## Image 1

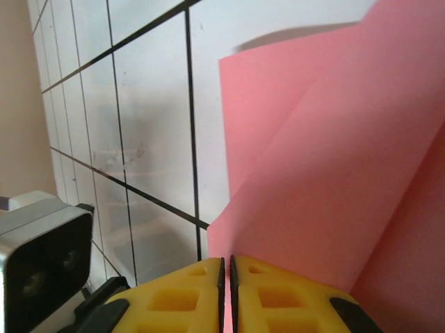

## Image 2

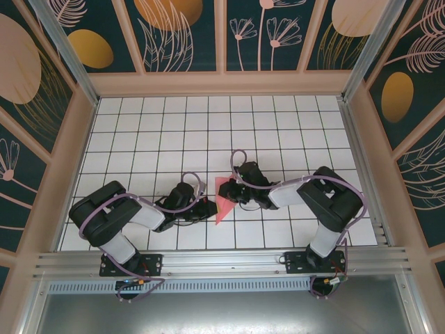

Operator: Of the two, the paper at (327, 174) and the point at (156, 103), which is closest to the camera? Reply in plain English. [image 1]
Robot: When the paper at (327, 174) and the point at (156, 103) are compared by distance to the camera, the closer is the paper at (327, 174).
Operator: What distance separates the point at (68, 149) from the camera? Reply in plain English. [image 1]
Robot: The scene depth at the point at (68, 149) is 37.8 cm.
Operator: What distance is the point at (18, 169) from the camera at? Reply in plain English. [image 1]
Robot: Seen from the camera, the point at (18, 169) lies at a depth of 53.2 cm.
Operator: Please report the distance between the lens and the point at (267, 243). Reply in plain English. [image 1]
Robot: Seen from the camera, the point at (267, 243) lies at a depth of 8.9 cm.
